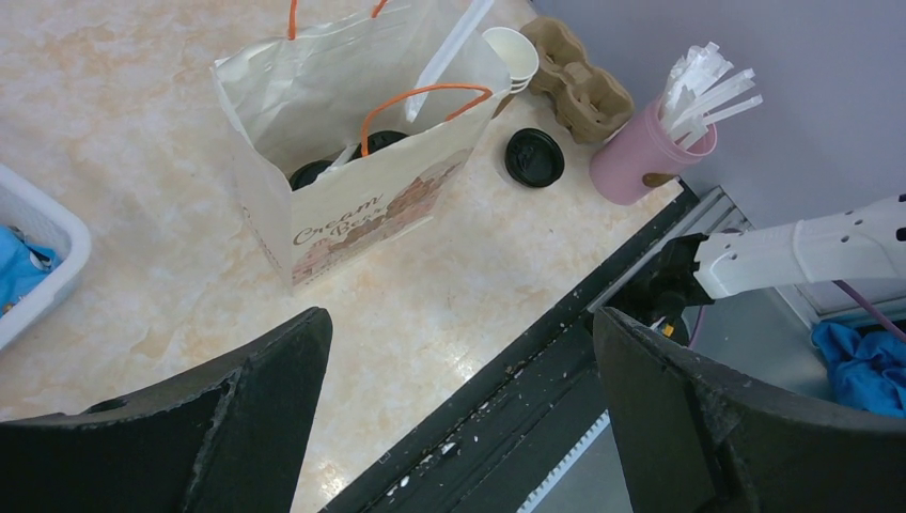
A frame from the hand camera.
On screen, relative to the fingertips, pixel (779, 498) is lower.
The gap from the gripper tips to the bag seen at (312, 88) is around 34.6 centimeters.
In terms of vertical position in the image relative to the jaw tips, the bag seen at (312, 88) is further up.
